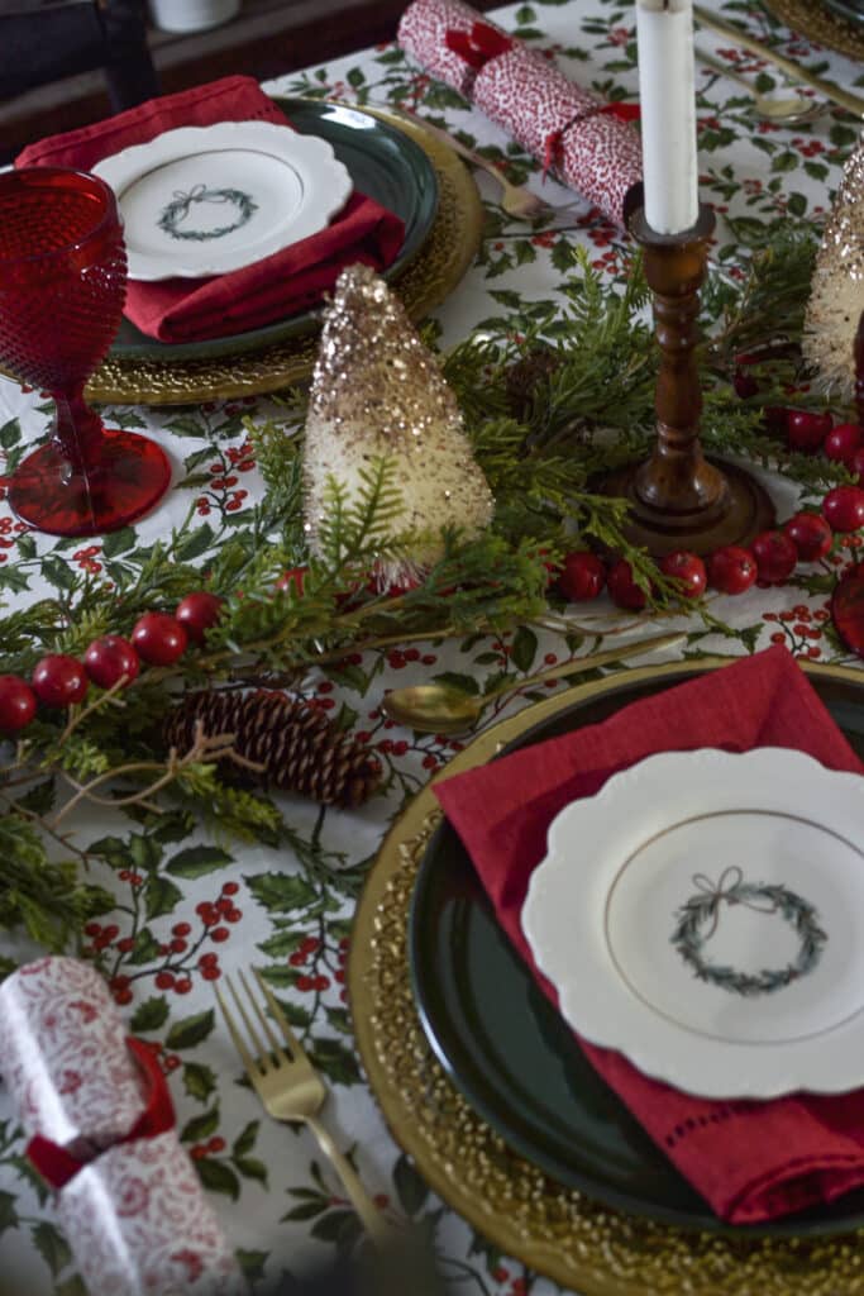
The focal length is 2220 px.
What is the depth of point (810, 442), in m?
1.384
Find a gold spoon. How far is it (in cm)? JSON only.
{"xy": [469, 706], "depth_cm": 125.3}
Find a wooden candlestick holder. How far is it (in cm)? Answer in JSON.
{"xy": [678, 454], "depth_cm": 131.9}
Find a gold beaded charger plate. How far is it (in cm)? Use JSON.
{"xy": [301, 352], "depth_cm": 148.4}
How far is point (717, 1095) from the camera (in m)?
1.026
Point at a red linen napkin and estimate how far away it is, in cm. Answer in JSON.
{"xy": [246, 282], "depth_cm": 147.0}
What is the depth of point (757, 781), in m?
1.134
